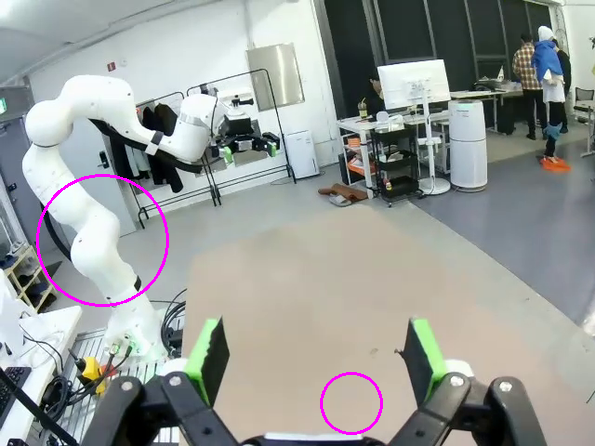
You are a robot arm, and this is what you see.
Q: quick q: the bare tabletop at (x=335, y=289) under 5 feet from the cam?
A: yes
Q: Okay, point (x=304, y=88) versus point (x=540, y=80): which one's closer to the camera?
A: point (x=540, y=80)
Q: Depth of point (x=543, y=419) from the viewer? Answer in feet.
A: around 1.1 feet
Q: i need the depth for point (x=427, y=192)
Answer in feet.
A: around 10.1 feet
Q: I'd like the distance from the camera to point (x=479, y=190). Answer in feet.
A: around 9.7 feet
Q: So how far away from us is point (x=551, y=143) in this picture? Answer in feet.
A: around 9.8 feet
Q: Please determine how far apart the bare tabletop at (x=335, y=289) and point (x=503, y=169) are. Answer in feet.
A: around 11.6 feet
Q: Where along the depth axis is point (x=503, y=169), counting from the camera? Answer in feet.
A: around 10.7 feet
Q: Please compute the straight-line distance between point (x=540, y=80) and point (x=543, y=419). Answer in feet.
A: around 12.0 feet
